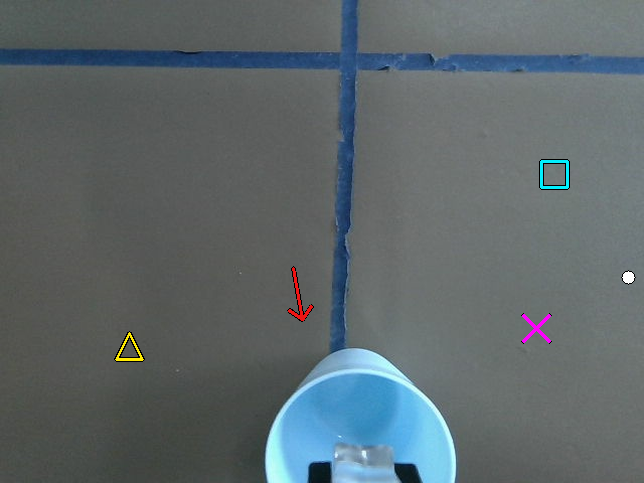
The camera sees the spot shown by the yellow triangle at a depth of 28.0 cm.
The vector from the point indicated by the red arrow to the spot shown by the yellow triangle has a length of 10.6 cm.
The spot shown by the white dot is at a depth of 26.4 cm.
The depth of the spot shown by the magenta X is 26.7 cm.
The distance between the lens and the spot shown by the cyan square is 26.6 cm.
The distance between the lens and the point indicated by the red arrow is 27.4 cm.
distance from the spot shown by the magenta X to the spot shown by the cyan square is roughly 8.9 cm
